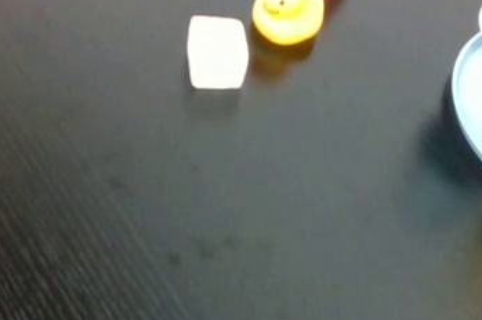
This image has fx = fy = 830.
Prompt: Going to the yellow rubber duck after the white cube at 216,37, would the gripper head right or left?
Response: right

Prompt: If the yellow rubber duck should be pushed away from the white cube at 216,37, do the fingers go on its right or left side in the camera image?
Response: left

